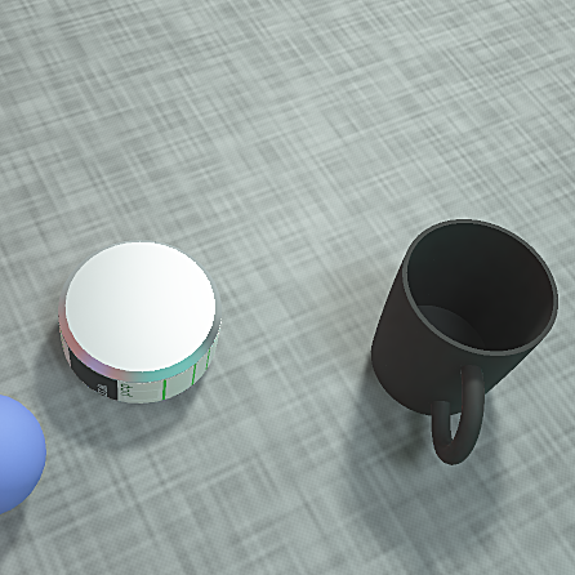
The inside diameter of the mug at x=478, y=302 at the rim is 0.072 meters.
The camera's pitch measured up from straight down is 32°.
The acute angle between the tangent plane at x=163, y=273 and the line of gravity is 90°.
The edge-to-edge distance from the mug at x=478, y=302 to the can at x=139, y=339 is 0.084 meters.
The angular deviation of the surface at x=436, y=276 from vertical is 4°.
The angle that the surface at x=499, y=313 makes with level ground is 86°.
